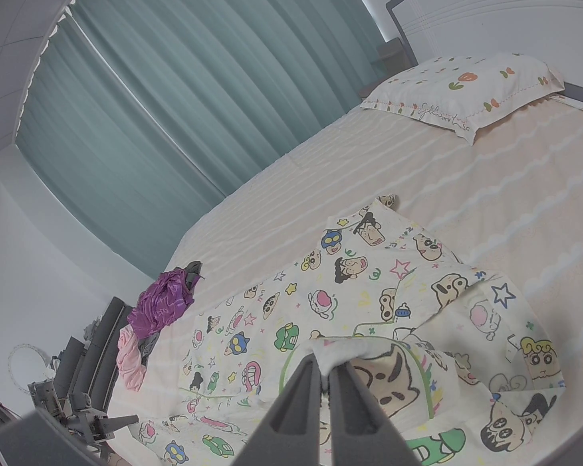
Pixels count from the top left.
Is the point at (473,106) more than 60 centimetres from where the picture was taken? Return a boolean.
false
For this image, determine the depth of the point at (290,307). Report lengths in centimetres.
33.6 centimetres
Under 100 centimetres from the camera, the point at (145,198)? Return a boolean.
false
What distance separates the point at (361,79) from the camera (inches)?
48.6 inches
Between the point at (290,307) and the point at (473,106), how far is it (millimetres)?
548 millimetres
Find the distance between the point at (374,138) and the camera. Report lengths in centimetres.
59.3 centimetres
